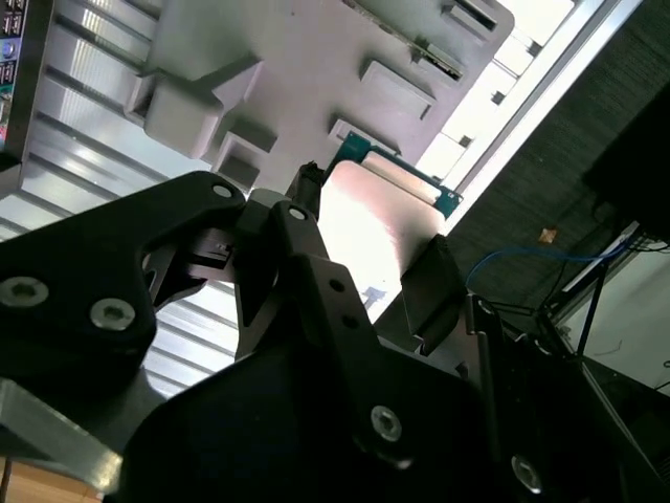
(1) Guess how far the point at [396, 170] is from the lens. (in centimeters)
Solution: Approx. 15 centimeters
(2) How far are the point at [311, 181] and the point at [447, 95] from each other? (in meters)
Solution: Approx. 0.21 meters
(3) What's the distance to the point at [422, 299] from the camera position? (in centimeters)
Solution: Approx. 14 centimeters
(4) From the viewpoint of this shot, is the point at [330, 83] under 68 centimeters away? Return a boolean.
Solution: True
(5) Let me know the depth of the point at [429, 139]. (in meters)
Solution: Approx. 0.32 meters
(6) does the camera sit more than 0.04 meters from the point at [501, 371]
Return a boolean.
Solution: True
